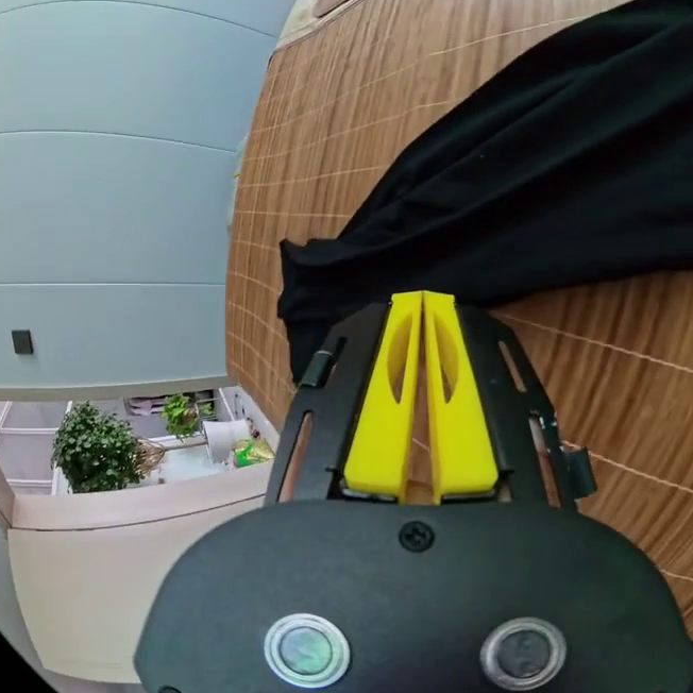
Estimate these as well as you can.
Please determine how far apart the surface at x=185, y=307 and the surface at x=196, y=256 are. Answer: 0.26 m
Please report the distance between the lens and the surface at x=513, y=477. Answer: 0.06 m
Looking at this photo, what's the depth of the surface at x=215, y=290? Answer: 1.48 m
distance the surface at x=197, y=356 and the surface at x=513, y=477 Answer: 1.72 m
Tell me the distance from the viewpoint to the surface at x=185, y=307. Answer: 1.43 m
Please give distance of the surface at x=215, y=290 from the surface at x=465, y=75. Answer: 1.50 m
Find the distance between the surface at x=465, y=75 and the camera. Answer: 0.20 m
